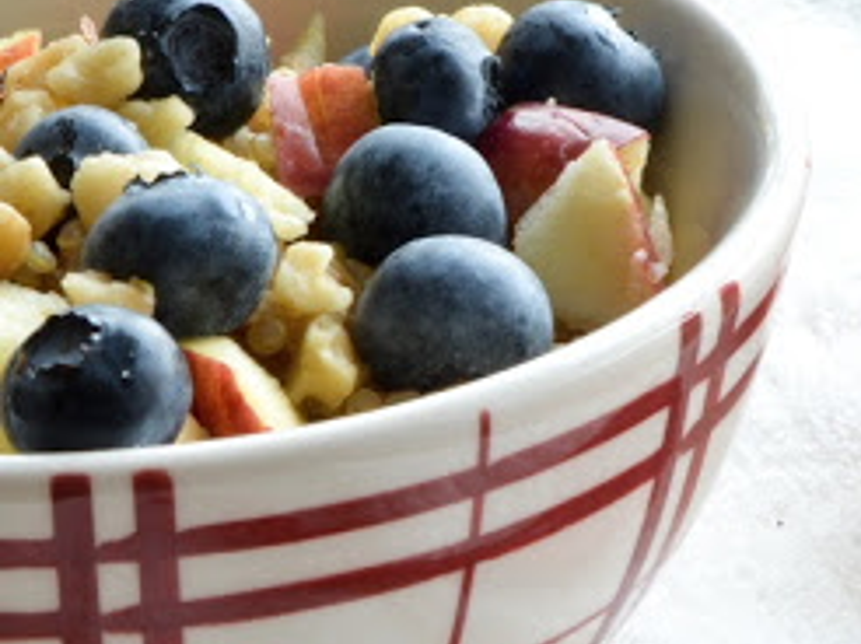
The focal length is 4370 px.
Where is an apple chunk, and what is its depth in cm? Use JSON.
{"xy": [593, 243], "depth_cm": 37.9}
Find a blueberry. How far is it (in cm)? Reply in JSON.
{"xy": [449, 316], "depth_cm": 35.7}
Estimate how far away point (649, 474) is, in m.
0.357
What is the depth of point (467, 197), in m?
0.374
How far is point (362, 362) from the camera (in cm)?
36.7
